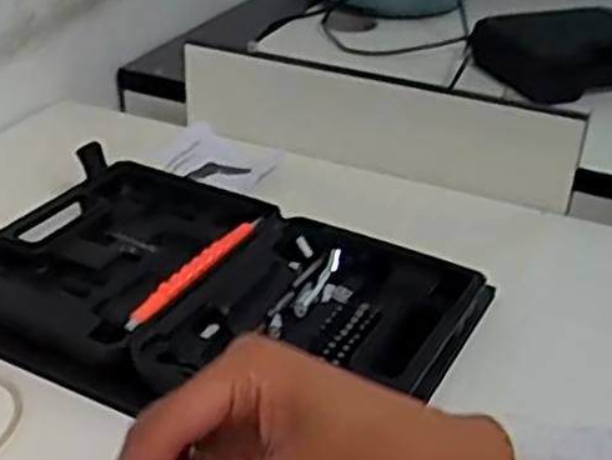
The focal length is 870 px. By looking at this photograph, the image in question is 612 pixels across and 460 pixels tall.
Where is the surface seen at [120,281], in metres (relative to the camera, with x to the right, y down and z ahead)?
(-0.131, 0.037, 0.615)

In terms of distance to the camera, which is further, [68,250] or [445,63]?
[445,63]

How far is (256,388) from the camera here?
281 mm

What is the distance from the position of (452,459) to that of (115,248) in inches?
16.49

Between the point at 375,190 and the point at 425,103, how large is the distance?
0.097 metres

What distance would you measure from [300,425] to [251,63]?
23.93 inches

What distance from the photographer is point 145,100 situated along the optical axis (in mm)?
1004

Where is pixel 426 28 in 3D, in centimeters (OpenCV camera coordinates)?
(16.9, -28.3, 121.7)

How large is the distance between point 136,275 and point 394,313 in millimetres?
191

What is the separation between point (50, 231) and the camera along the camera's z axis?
68.9 cm

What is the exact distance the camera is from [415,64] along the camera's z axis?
109.9cm

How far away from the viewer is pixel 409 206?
825 millimetres

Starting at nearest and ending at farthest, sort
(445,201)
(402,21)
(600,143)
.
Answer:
(445,201) < (600,143) < (402,21)

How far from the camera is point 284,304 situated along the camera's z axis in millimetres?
619

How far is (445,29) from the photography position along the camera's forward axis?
1.218 m

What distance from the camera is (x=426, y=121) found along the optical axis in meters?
0.813

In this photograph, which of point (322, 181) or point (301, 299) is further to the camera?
point (322, 181)

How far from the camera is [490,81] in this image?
1012 mm

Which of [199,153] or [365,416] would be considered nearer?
[365,416]

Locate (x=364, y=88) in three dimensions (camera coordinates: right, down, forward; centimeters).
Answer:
(5.4, -13.1, 80.3)

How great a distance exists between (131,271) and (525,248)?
14.28 inches

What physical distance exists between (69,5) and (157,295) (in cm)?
44.5

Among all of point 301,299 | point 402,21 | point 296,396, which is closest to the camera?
point 296,396
